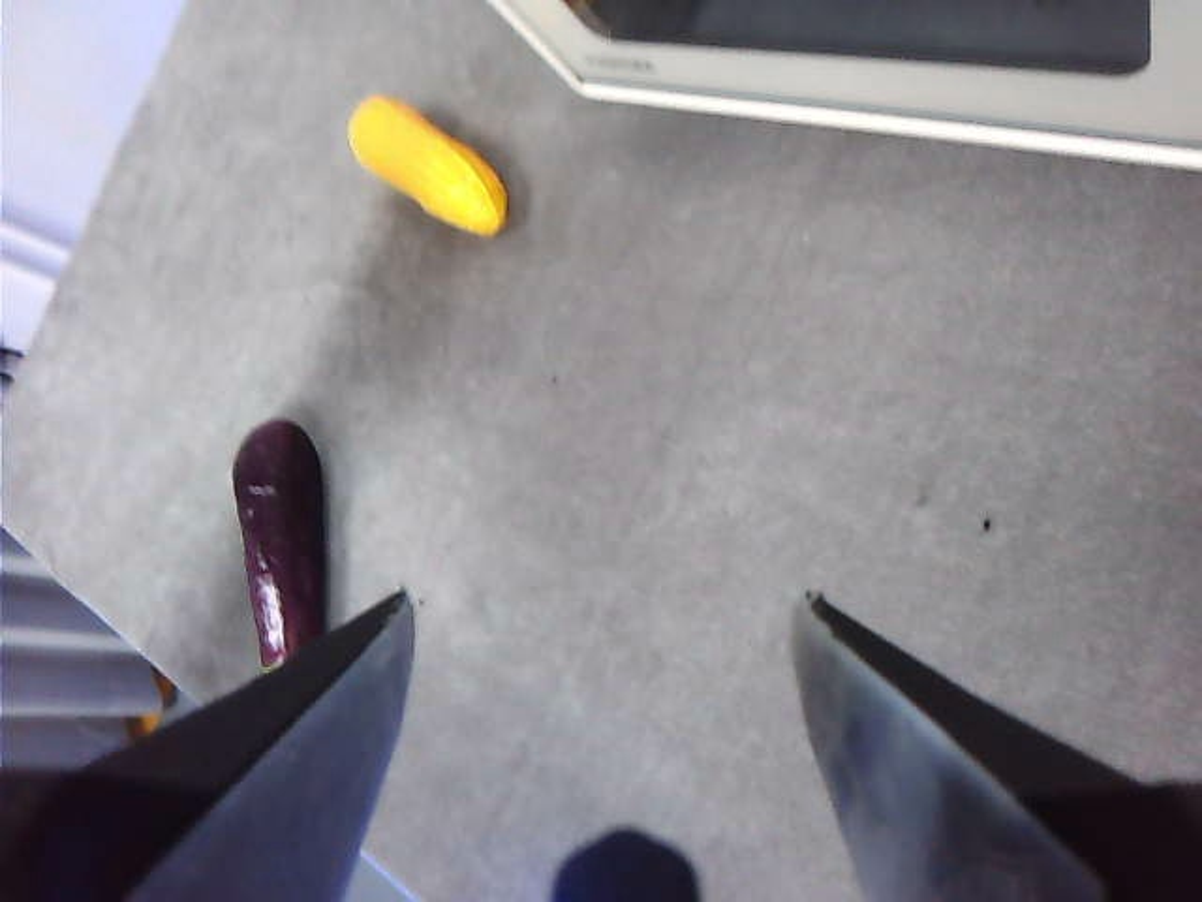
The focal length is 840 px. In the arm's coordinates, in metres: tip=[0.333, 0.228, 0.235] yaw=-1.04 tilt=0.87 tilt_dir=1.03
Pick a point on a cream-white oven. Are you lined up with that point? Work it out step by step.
Cream-white oven: pixel (844, 85)
Going straight down, the gripper lands at: (903, 708)
Gap right in the image ≈ 0.015 m (as if seen from straight overhead; perspective puts the point's pixel left of the landing spot)
Gap up in the image ≈ 0.225 m
Image right, in the arm's axes = (cos(yaw), sin(yaw)) = (cos(-1.04), sin(-1.04)) = (0.506, -0.862)
Image up, in the arm's axes = (-sin(yaw), cos(yaw)) = (0.862, 0.506)
Move = gap right × image right + gap up × image up = 0.015 × (0.506, -0.862) + 0.225 × (0.862, 0.506) = (0.202, 0.101) m
New position = tip + move = (0.333, 0.228) + (0.202, 0.101) = (0.535, 0.329) m
Distance to move = √(0.202² + 0.101²) = 0.226 m
Lined up (within 0.02 m)? 0.226 ≥ 0.02, so no
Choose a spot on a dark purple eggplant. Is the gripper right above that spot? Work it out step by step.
Dark purple eggplant: pixel (278, 536)
Going straight down, the gripper lands at: (903, 708)
Gap right in the image ≈ -0.310 m
Gap up in the image ≈ 0.093 m
Image right, in the arm's axes = (cos(yaw), sin(yaw)) = (cos(-1.04), sin(-1.04)) = (0.506, -0.862)
Image up, in the arm's axes = (-sin(yaw), cos(yaw)) = (0.862, 0.506)
Move = gap right × image right + gap up × image up = -0.310 × (0.506, -0.862) + 0.093 × (0.862, 0.506) = (-0.077, 0.314) m
New position = tip + move = (0.333, 0.228) + (-0.077, 0.314) = (0.256, 0.542) m
Distance to move = √((-0.077)² + 0.314²) = 0.323 m
Lined up (within 0.02 m)? 0.323 ≥ 0.02, so no
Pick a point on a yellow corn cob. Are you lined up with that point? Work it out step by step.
Yellow corn cob: pixel (429, 168)
Going straight down, the gripper lands at: (903, 708)
Gap right in the image ≈ -0.208 m
Gap up in the image ≈ 0.281 m
Image right, in the arm's axes = (cos(yaw), sin(yaw)) = (cos(-1.04), sin(-1.04)) = (0.506, -0.862)
Image up, in the arm's axes = (-sin(yaw), cos(yaw)) = (0.862, 0.506)
Move = gap right × image right + gap up × image up = -0.208 × (0.506, -0.862) + 0.281 × (0.862, 0.506) = (0.137, 0.321) m
New position = tip + move = (0.333, 0.228) + (0.137, 0.321) = (0.470, 0.549) m
Distance to move = √(0.137² + 0.321²) = 0.349 m
Lined up (within 0.02 m)? 0.349 ≥ 0.02, so no
